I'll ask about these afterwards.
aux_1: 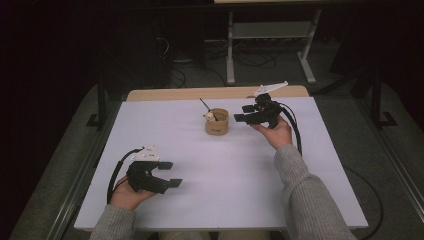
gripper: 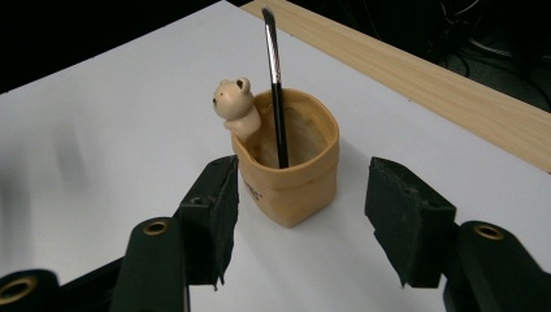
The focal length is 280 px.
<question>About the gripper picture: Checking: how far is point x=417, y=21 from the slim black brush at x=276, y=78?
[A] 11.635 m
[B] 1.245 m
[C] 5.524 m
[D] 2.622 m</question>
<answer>B</answer>
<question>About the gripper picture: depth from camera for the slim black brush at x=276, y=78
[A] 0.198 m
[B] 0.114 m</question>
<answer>A</answer>
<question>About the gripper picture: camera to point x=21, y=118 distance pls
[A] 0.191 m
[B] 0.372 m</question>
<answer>B</answer>
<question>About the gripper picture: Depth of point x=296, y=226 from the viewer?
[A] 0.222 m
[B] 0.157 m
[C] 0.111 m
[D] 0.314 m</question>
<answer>A</answer>
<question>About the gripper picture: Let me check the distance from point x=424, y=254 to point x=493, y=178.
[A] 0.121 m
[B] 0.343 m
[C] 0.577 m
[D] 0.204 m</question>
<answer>D</answer>
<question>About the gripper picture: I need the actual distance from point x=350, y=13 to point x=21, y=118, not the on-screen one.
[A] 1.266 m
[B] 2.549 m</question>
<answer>A</answer>
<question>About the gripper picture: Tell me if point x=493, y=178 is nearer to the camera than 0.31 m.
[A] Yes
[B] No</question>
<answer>A</answer>
